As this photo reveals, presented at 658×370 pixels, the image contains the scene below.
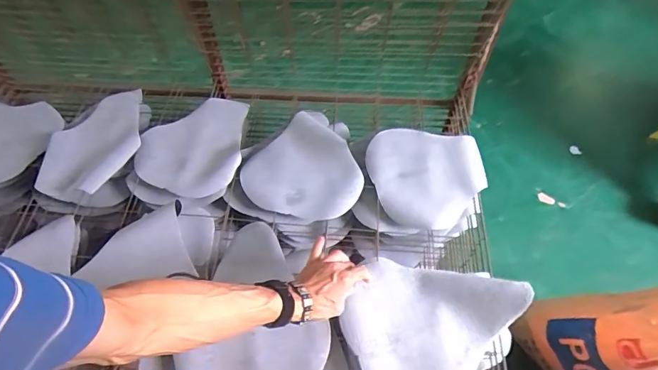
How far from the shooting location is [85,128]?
37.01 inches

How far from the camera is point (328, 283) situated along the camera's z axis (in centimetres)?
62.0

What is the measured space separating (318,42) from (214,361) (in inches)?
26.25

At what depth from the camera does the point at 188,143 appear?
94.2cm

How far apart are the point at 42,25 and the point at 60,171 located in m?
0.331

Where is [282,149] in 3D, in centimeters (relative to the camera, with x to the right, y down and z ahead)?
(-10.1, -7.7, 89.4)

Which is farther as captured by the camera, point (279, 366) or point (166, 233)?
point (166, 233)

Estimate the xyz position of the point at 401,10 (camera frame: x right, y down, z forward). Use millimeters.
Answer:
(137, -335, 802)

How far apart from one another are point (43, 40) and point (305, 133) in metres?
0.676

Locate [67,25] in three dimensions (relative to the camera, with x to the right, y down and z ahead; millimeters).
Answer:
(-575, -351, 875)

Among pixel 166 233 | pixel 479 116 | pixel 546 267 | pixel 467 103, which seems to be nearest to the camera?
pixel 166 233

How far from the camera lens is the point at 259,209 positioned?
860 millimetres

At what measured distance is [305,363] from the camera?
67.2 cm

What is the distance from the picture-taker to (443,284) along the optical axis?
736mm

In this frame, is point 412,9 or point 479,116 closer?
point 412,9

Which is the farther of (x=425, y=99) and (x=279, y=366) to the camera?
(x=425, y=99)

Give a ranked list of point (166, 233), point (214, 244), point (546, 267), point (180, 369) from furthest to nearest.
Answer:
point (546, 267) > point (214, 244) > point (166, 233) > point (180, 369)

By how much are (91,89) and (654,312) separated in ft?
4.793

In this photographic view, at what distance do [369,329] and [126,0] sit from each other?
777 mm

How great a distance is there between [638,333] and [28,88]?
1628 mm

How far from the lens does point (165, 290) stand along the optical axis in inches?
16.55

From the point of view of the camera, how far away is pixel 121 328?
366mm

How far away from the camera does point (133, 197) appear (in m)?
0.894
